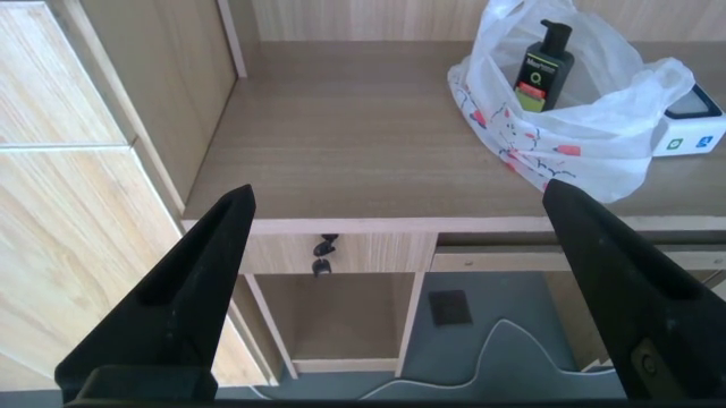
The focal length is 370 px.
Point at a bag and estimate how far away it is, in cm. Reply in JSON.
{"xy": [579, 143], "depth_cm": 41.5}
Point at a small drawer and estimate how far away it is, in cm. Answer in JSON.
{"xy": [369, 253], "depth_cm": 52.9}
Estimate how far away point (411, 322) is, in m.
0.744
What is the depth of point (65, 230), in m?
0.453
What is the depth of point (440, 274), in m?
1.204
